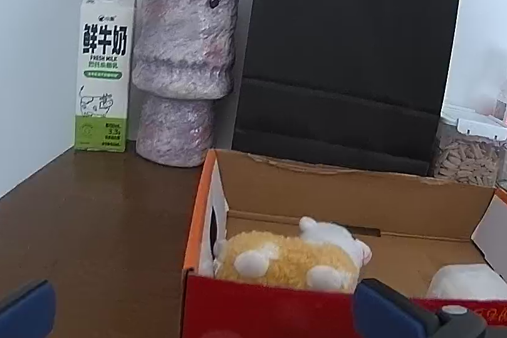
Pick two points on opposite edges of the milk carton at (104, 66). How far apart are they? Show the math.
Physical size ≈ 7.3 cm
Endpoints: (77, 64), (131, 68)
Size in the image = sqrt((131 - 77)^2 + (68 - 64)^2) = 54 px
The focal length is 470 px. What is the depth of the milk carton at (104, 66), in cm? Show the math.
Distance = focal length * physical size / size in the image = 470 * 7.3 / 54 = 63.5 cm
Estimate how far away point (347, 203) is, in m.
0.47
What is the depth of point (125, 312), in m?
0.32
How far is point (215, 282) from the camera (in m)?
0.25
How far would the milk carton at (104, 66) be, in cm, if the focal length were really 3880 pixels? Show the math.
Distance = focal length * physical size / size in the image = 3880 * 7.3 / 54 = 524.5 cm
